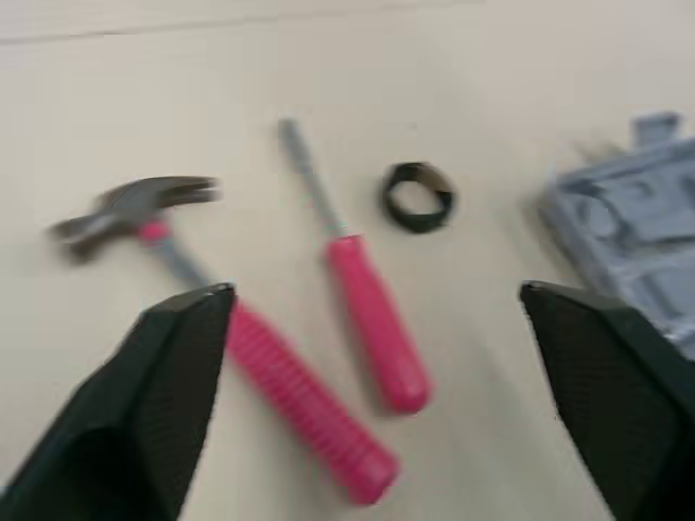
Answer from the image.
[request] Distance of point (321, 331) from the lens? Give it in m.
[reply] 0.187 m.
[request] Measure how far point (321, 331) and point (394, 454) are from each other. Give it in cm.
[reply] 5.8 cm.
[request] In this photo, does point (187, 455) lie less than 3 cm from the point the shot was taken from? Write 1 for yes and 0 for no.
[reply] 0
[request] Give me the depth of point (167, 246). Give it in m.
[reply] 0.191 m.
